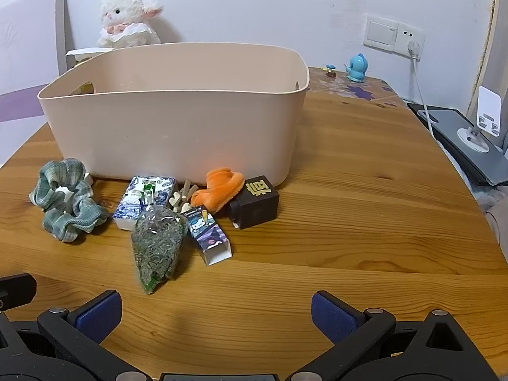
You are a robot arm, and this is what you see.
- Counting pixel rows from the top of the image, which of the blue figurine or the blue-white packet @ (143,202) has the lower row index?
- the blue figurine
- If the two objects switched spots, which would shift right in the camera's view, the plush lamb or the blue figurine?
- the plush lamb
- Is the strip of image to the left of the blue-white packet @ (143,202) wider than the strip to its right?
- no
- If the camera rolled a full turn around its lens axis, which side of the image would the blue figurine be on, right or left?
- right
